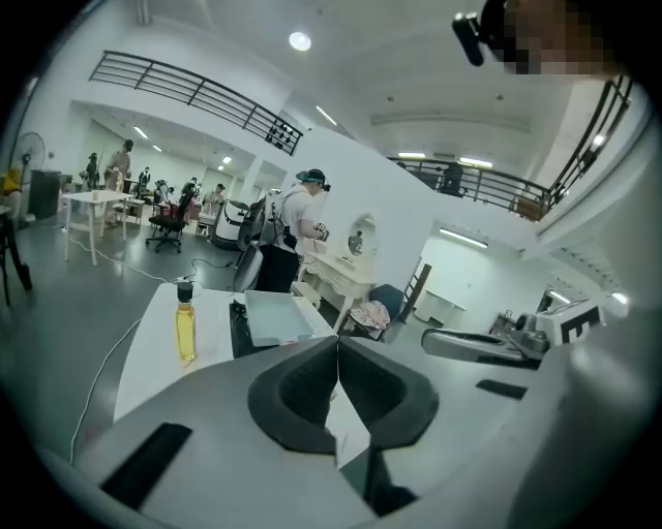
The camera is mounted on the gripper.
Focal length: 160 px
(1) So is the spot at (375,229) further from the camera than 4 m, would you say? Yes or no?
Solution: no
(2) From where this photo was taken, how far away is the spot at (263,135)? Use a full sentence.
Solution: From the look of it, the spot at (263,135) is 3.41 m from the camera.
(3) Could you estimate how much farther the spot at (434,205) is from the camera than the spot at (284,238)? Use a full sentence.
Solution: The spot at (434,205) sits deeper in the scene than the spot at (284,238), by 0.44 m.
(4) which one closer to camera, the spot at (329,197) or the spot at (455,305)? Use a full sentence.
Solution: Of the spot at (329,197) and the spot at (455,305), nearest the camera position is the spot at (329,197).
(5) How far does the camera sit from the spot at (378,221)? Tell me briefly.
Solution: The depth at the spot at (378,221) is 2.04 m.
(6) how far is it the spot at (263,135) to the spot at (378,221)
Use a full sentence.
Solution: Going straight from the spot at (263,135) to the spot at (378,221) covers 4.17 m.
